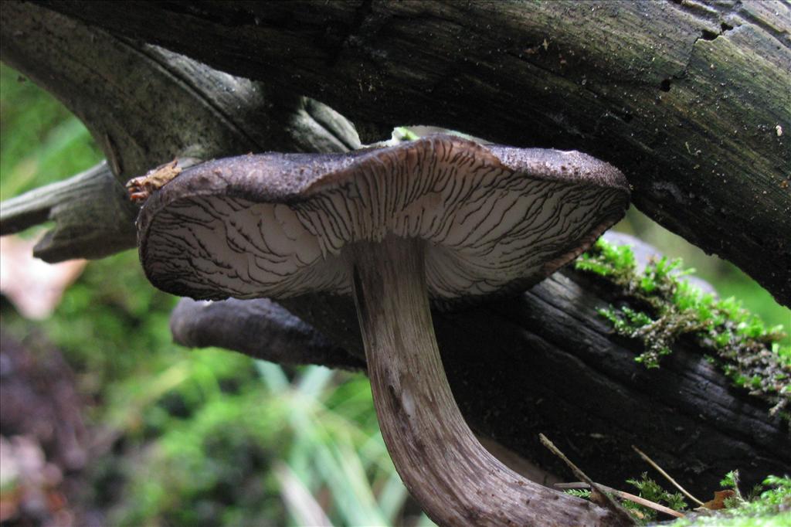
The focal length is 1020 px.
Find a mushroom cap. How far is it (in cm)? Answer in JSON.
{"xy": [375, 202], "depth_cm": 17.7}
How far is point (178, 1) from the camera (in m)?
0.19
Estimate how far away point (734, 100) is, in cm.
19.0
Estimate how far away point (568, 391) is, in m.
0.22
